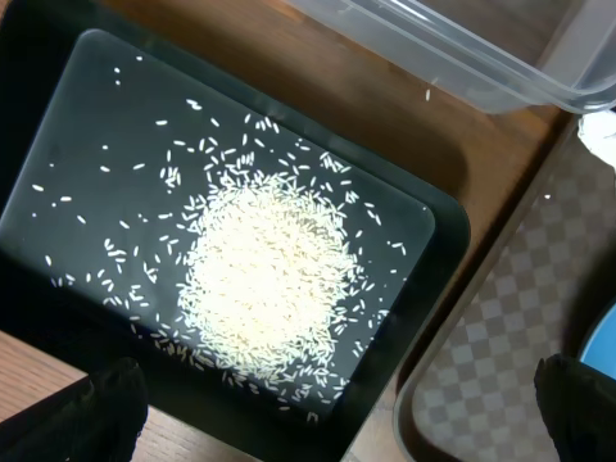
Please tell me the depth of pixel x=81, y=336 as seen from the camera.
Pixel x=81, y=336 sits about 27.2 cm away.
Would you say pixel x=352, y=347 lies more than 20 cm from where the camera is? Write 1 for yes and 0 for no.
1
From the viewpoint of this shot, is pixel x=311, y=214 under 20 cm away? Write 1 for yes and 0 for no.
0
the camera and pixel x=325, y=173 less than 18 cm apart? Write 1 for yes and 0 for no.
0
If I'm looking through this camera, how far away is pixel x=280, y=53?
About 25.4 cm from the camera.
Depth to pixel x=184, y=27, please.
Maybe 25.7 cm.
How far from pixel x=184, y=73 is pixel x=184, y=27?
I'd say 2.8 cm.
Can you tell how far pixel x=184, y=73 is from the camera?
It's 25.7 cm away.
